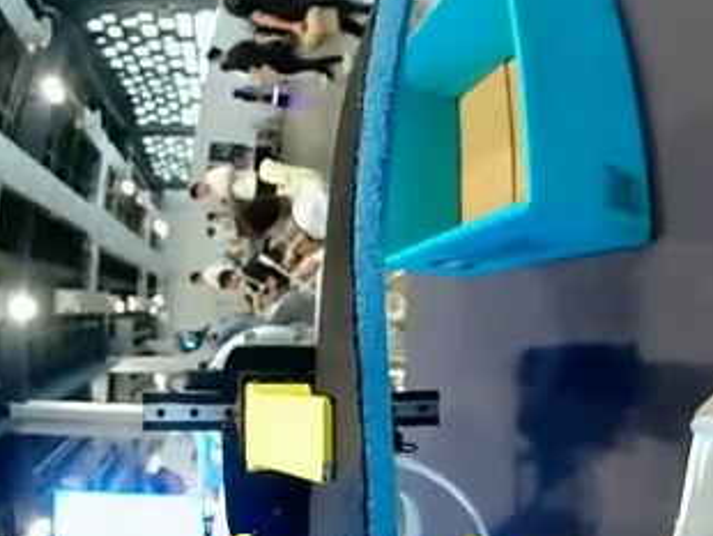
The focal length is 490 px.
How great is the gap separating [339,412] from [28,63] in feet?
26.95

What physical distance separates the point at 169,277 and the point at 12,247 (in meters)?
2.56

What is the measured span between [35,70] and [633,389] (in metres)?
8.28

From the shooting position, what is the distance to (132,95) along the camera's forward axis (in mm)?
7219

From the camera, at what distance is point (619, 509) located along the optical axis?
1.160 feet

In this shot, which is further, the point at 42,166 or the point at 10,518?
the point at 42,166

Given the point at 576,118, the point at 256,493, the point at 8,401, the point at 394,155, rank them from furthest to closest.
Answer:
the point at 8,401, the point at 394,155, the point at 576,118, the point at 256,493

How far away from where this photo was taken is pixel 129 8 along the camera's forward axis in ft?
20.77

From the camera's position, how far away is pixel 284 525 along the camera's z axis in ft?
0.67

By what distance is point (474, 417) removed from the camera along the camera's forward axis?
2.101 feet

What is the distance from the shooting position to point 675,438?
31.5 centimetres

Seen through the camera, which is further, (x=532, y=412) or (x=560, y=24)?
(x=532, y=412)

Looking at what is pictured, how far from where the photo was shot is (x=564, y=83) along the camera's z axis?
0.36m

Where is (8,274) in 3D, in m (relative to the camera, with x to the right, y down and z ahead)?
(-5.043, -0.162, 5.752)

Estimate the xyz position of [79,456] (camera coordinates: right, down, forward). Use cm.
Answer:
(-413.1, 258.7, 589.6)

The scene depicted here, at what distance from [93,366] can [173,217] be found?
2.75m

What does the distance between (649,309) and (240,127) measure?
761.8 centimetres

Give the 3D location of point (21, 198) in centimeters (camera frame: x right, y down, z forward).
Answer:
(-494.2, -128.7, 597.3)

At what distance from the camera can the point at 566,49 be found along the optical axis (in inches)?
14.44

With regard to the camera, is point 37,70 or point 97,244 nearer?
point 37,70

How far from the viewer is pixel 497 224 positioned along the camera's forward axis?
37.9cm

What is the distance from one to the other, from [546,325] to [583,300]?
0.07 meters

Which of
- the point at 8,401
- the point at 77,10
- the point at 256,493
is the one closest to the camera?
the point at 256,493
